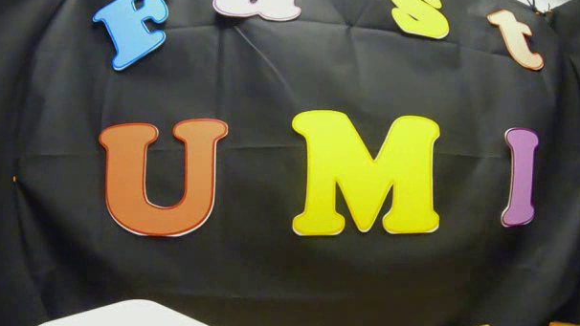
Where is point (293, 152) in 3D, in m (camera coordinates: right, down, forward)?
(0.008, -0.026, 0.660)

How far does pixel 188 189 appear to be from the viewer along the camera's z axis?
627mm

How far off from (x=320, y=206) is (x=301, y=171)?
9.2cm

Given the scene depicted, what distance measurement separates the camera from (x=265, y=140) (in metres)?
0.662

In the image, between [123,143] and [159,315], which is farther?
[123,143]

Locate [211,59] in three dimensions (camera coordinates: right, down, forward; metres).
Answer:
(-0.180, -0.296, 0.702)

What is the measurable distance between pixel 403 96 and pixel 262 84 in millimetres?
336

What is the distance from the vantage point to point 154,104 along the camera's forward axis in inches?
26.28

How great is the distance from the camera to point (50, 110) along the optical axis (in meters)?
0.641

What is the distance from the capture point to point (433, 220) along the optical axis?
64.7 cm

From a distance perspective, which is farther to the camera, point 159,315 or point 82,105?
point 82,105

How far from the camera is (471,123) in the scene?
0.682 m

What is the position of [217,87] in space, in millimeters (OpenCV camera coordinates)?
(-162, -206, 685)

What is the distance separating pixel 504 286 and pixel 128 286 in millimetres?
999

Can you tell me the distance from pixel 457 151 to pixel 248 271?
0.583 meters

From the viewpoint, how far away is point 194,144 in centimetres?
65.1

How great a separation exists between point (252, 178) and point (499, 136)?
669mm

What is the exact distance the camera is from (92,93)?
66.6cm

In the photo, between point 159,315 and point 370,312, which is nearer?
point 159,315

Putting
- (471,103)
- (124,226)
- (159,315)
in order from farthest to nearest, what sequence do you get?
(471,103) → (124,226) → (159,315)

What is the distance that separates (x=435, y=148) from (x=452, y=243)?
0.254 meters

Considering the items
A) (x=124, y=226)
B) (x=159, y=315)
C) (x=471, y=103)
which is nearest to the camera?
(x=159, y=315)

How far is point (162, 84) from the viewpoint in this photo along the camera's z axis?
2.232 ft
